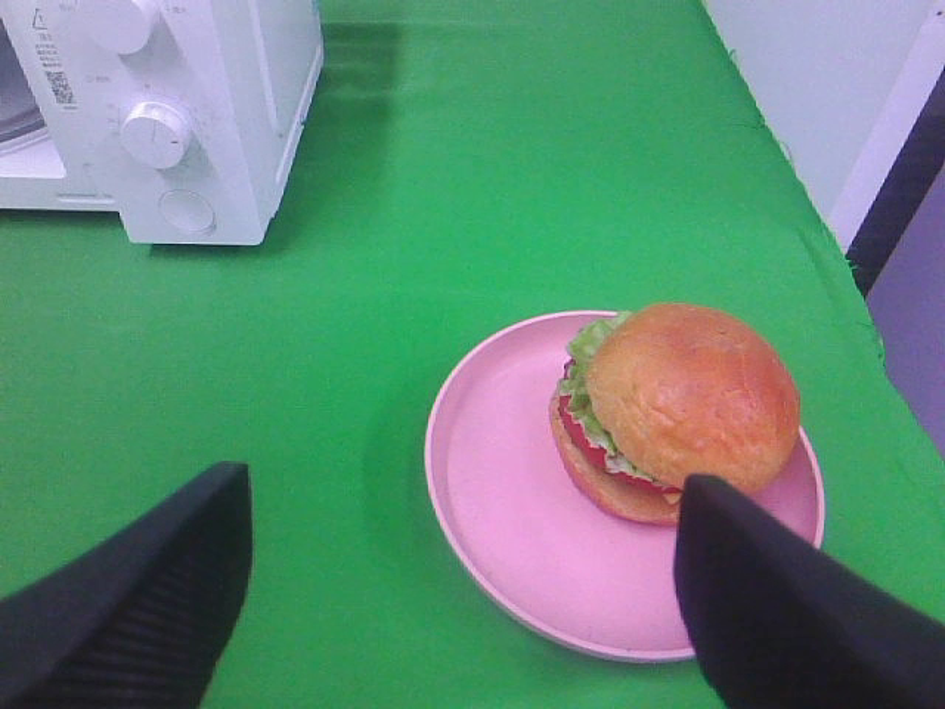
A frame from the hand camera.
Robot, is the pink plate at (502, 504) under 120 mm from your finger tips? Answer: no
